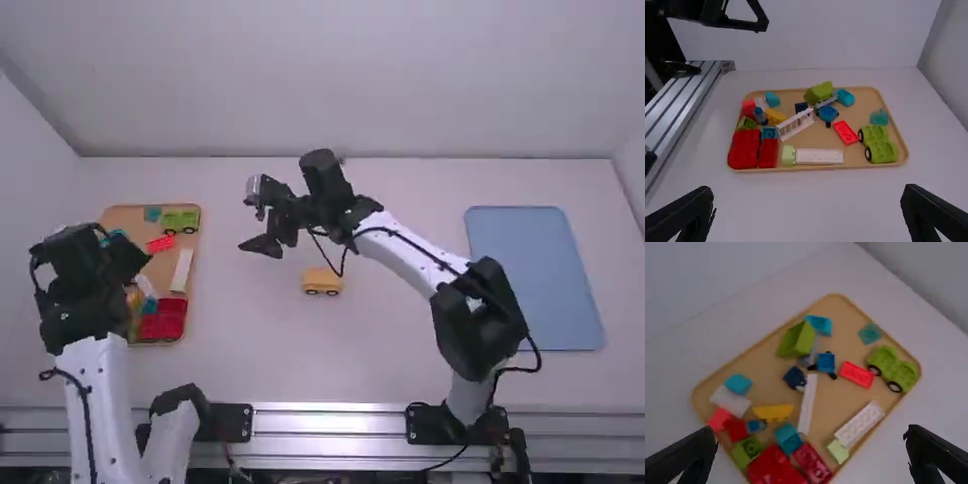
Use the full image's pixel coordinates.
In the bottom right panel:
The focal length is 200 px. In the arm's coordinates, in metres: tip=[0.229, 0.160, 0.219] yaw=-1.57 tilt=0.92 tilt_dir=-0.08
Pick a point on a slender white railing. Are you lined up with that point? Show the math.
Slender white railing: pixel (807, 403)
Going straight down, the gripper lands at: (795, 454)
Error right in the picture ≈ 0.016 m
Error up in the picture ≈ 0.074 m
Picture right, in the arm's axes = (cos(yaw), sin(yaw)) = (cos(-1.57), sin(-1.57)) = (0.001, -1.000)
Picture up, in the arm's axes = (-sin(yaw), cos(yaw)) = (1.000, 0.001)
Move = error right × picture right + error up × picture up = 0.016 × (0.001, -1.000) + 0.074 × (1.000, 0.001) = (0.074, -0.016) m
Target = tip + move = (0.229, 0.160) + (0.074, -0.016) = (0.303, 0.144) m
Length of the move = √(0.074² + (-0.016)²) = 0.076 m
Lined up (within 0.02 m)? 0.076 ≥ 0.02, so no
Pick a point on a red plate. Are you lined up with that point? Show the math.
Red plate: pixel (857, 375)
Going straight down, the gripper lands at: (795, 454)
Error right in the picture ≈ 0.113 m
Error up in the picture ≈ 0.140 m
Picture right, in the arm's axes = (cos(yaw), sin(yaw)) = (cos(-1.57), sin(-1.57)) = (0.001, -1.000)
Picture up, in the arm's axes = (-sin(yaw), cos(yaw)) = (1.000, 0.001)
Move = error right × picture right + error up × picture up = 0.113 × (0.001, -1.000) + 0.140 × (1.000, 0.001) = (0.140, -0.113) m
Target = tip + move = (0.229, 0.160) + (0.140, -0.113) = (0.369, 0.047) m
Length of the move = √(0.140² + (-0.113)²) = 0.180 m
Lined up (within 0.02 m)? 0.180 ≥ 0.02, so no
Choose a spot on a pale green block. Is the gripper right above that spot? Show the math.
Pale green block: pixel (838, 451)
Going straight down, the gripper lands at: (795, 454)
Error right in the picture ≈ 0.064 m
Error up in the picture ≈ 0.005 m
Picture right, in the arm's axes = (cos(yaw), sin(yaw)) = (cos(-1.57), sin(-1.57)) = (0.001, -1.000)
Picture up, in the arm's axes = (-sin(yaw), cos(yaw)) = (1.000, 0.001)
Move = error right × picture right + error up × picture up = 0.064 × (0.001, -1.000) + 0.005 × (1.000, 0.001) = (0.005, -0.064) m
Target = tip + move = (0.229, 0.160) + (0.005, -0.064) = (0.234, 0.096) m
Length of the move = √(0.005² + (-0.064)²) = 0.064 m
Lined up (within 0.02 m)? 0.064 ≥ 0.02, so no
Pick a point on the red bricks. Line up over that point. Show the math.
Red bricks: pixel (773, 466)
Going straight down, the gripper lands at: (795, 454)
Error right in the picture ≈ -0.032 m
Error up in the picture ≈ -0.017 m
Picture right, in the arm's axes = (cos(yaw), sin(yaw)) = (cos(-1.57), sin(-1.57)) = (0.001, -1.000)
Picture up, in the arm's axes = (-sin(yaw), cos(yaw)) = (1.000, 0.001)
Move = error right × picture right + error up × picture up = -0.032 × (0.001, -1.000) + (-0.017) × (1.000, 0.001) = (-0.017, 0.032) m
Target = tip + move = (0.229, 0.160) + (-0.017, 0.032) = (0.212, 0.192) m
Length of the move = √((-0.017)² + 0.032²) = 0.036 m
Lined up before the move (within 0.02 m)? 0.036 ≥ 0.02, so no
